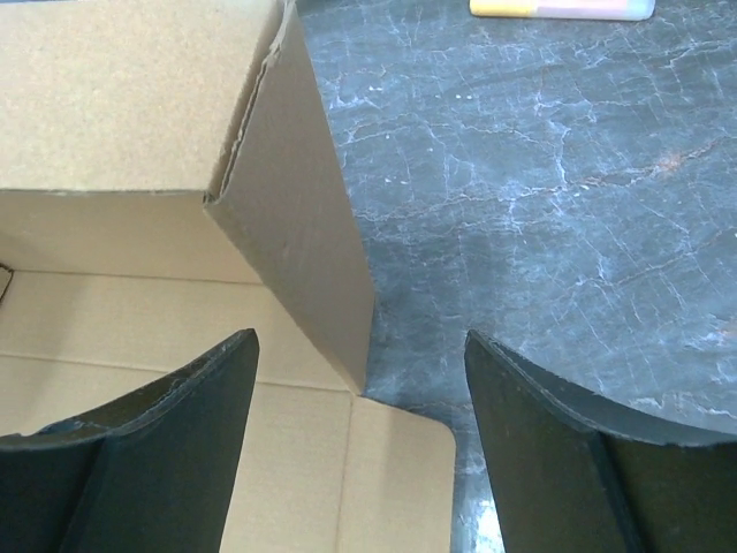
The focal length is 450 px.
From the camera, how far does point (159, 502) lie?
0.260 feet

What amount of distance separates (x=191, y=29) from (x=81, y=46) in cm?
2.8

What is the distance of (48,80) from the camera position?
10.3cm

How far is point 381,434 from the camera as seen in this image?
0.24 metres

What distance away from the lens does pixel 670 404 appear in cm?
22.4

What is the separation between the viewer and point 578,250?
0.26m

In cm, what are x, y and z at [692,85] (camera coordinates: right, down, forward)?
(20.4, -12.0, 27.8)

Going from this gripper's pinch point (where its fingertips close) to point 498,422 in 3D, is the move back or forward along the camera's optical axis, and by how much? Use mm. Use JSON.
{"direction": "back", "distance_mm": 35}

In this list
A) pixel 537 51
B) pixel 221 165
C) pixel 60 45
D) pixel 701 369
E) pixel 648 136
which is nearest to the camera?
pixel 221 165

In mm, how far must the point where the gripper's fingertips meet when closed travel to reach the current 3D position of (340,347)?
38

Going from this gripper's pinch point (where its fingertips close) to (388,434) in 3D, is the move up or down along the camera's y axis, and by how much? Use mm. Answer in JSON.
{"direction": "down", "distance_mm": 63}

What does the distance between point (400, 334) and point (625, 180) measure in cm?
16.3

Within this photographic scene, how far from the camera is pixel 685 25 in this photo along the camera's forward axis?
292 mm

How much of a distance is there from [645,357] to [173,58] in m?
0.25

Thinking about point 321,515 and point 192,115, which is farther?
point 321,515

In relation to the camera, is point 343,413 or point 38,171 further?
point 343,413

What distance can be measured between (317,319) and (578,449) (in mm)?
95

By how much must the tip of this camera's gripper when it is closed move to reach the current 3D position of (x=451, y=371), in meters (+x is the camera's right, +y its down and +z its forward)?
(0.049, 0.030, 0.096)

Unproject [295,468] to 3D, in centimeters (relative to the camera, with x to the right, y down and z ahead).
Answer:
(-3.8, 10.2, 24.0)

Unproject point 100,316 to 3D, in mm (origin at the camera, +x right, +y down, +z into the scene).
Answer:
(-171, 25, 287)

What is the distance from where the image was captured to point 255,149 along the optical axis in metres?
0.10

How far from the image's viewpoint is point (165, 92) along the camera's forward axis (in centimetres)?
9.6

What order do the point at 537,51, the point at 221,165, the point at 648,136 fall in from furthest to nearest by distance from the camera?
the point at 537,51
the point at 648,136
the point at 221,165

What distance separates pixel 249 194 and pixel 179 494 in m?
0.06

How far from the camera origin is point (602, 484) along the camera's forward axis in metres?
0.06

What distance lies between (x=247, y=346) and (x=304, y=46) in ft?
0.28

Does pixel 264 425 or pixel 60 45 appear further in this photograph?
pixel 264 425
